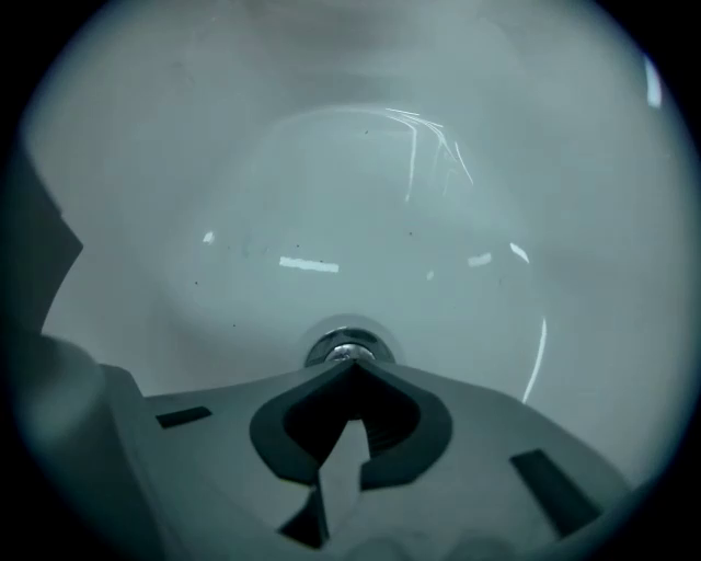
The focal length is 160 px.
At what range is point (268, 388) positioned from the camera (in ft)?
0.212

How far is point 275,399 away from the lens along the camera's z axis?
5.6cm
